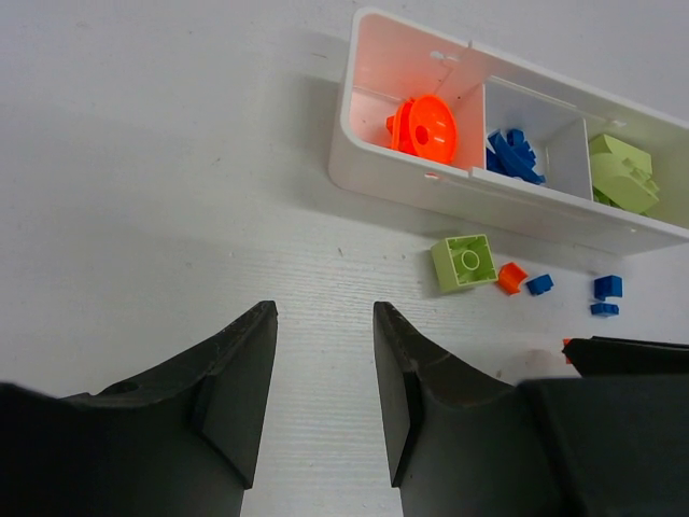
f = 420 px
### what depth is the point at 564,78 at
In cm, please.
28.2cm

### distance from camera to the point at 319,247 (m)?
0.260m

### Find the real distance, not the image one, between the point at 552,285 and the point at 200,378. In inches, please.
11.5in

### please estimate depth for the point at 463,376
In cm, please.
8.1cm

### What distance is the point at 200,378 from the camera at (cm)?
8.0cm

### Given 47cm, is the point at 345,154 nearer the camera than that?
Yes

